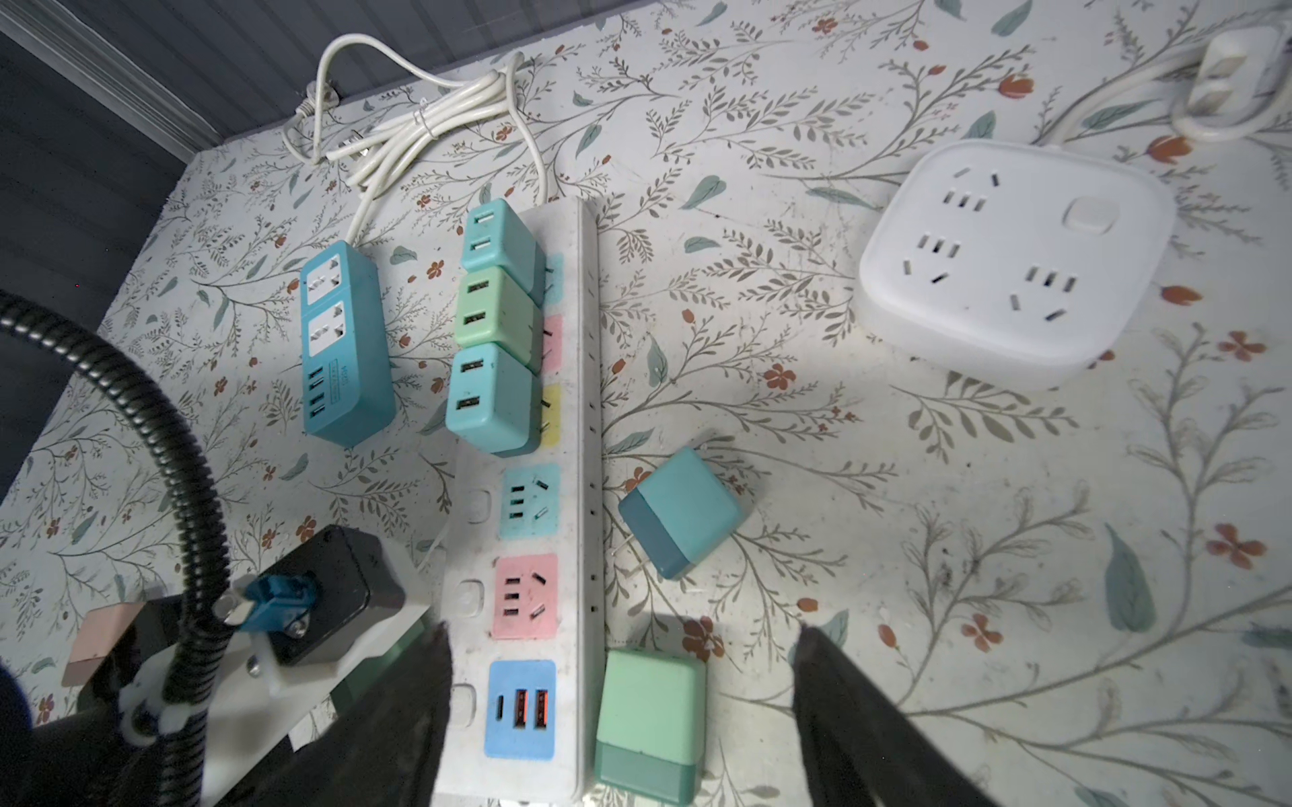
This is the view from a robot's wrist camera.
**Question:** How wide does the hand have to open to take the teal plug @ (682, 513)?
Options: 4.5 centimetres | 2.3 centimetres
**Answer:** 4.5 centimetres

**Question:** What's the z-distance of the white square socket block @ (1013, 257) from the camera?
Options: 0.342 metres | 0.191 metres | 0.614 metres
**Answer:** 0.191 metres

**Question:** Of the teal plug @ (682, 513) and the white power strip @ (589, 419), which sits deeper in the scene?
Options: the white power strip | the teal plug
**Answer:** the white power strip

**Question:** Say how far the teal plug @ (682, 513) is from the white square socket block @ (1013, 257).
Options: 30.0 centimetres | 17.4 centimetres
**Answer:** 17.4 centimetres

